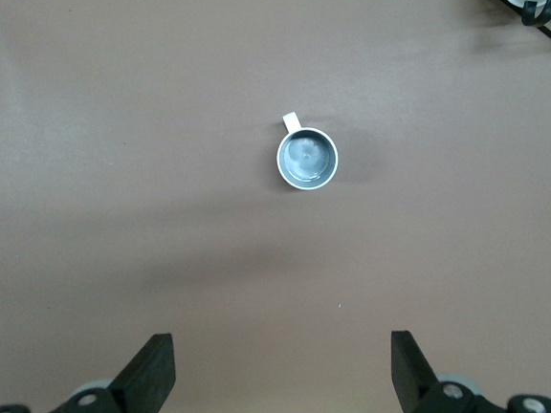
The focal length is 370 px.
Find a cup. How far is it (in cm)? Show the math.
Location: (307, 156)
Edges: (302, 189), (312, 128)
Span in pixels = sqrt((312 - 302)^2 + (189 - 128)^2) = 62 px
Physical span ≈ 9.3 cm
Distance from the camera = focal length * physical span / span in pixels = 370 * 9.3 / 62 = 55.5 cm
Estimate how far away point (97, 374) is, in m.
0.654
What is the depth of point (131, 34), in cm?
55.6
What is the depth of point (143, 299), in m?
0.630
